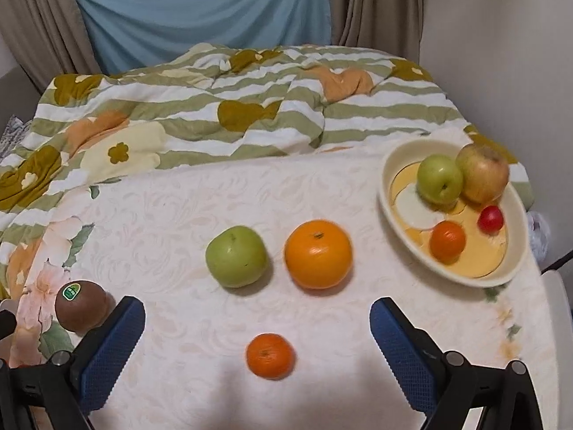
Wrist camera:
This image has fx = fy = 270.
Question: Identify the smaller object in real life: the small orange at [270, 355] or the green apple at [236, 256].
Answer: The small orange

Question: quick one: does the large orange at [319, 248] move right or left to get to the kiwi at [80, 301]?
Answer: Left

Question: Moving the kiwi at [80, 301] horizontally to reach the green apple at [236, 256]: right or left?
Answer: Right

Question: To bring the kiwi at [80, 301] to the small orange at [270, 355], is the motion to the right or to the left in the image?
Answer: Right

